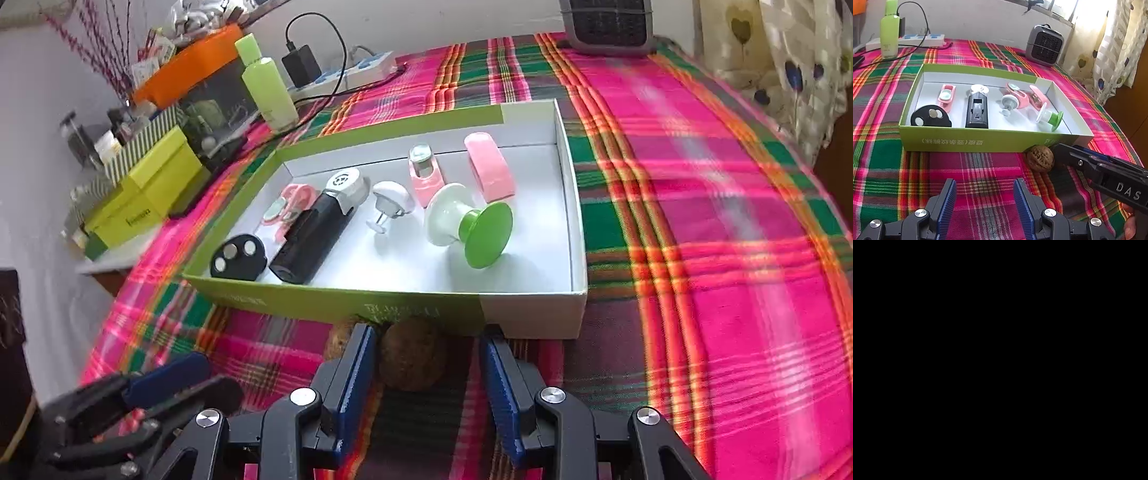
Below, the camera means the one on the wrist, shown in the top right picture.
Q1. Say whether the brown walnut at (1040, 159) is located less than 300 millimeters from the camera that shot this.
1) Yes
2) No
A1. 1

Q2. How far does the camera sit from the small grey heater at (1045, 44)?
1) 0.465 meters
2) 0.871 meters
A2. 1

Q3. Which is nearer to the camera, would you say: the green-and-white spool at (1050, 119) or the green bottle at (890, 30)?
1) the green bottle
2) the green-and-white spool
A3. 2

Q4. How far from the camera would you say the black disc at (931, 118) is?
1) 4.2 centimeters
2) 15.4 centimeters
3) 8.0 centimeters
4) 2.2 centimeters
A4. 2

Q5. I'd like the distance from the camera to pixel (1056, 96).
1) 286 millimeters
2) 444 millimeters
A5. 1

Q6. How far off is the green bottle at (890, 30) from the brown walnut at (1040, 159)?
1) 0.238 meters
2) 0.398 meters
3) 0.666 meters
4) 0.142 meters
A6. 2

